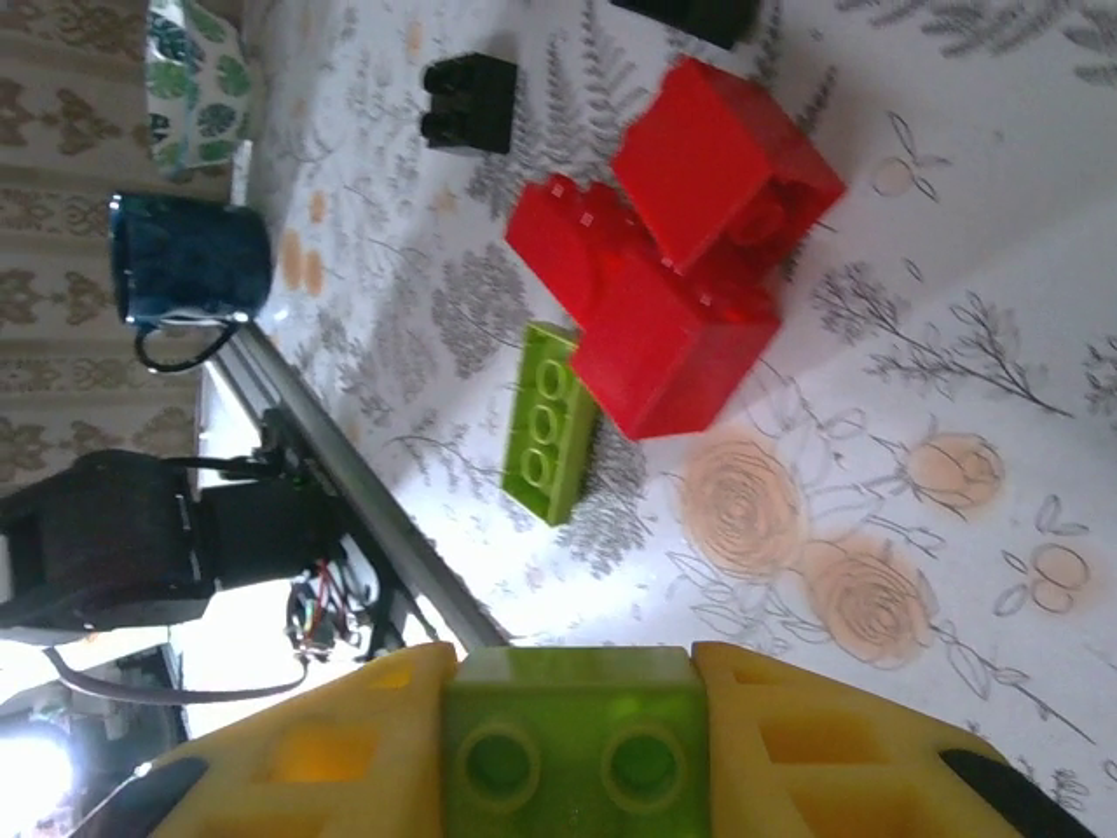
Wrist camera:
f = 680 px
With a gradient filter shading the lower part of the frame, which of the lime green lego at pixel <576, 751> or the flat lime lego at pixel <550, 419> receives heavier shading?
the lime green lego
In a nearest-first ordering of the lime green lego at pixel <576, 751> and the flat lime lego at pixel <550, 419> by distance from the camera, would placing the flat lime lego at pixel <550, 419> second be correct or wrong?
correct
